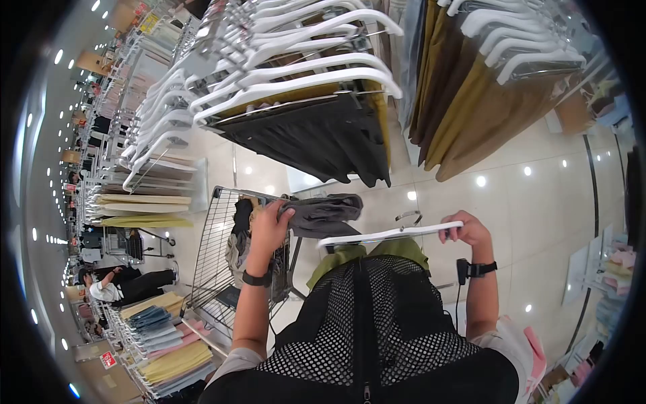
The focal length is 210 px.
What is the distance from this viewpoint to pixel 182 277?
205.5 cm

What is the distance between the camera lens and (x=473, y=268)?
0.413 meters

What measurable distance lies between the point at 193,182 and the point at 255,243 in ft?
6.950

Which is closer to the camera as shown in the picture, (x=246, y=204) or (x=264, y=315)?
(x=264, y=315)

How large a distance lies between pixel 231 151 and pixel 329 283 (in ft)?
6.006

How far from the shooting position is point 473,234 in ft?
1.337

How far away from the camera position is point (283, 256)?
107.6 centimetres

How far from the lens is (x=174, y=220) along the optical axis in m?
1.520

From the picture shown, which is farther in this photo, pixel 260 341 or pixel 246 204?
pixel 246 204

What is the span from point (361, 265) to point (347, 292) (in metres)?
0.093

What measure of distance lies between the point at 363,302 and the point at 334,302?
5.3 cm

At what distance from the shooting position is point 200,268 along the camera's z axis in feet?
3.132

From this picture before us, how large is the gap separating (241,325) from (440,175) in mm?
1015

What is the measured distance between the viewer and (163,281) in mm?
2004

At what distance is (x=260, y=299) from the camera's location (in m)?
0.420

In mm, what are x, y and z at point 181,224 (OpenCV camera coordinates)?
(-1370, 246, 1602)

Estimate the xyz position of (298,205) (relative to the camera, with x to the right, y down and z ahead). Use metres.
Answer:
(-0.065, 0.015, 0.480)

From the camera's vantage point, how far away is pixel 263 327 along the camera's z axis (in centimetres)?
41.3

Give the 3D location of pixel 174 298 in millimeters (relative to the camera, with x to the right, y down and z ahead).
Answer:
(-1678, 1107, 1621)

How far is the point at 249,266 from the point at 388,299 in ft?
0.979
